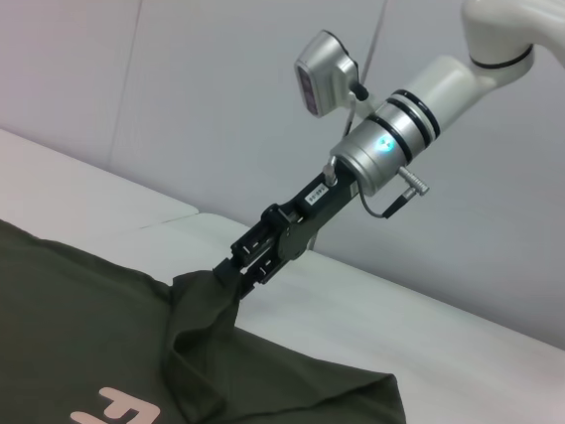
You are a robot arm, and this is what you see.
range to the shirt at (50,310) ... 498 mm
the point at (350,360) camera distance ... 564 mm
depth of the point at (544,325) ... 778 mm
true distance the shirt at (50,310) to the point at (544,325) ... 596 mm
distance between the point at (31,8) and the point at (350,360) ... 752 mm
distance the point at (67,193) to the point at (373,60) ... 437 mm
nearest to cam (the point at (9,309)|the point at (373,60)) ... The point at (9,309)
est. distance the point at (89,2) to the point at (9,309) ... 586 mm
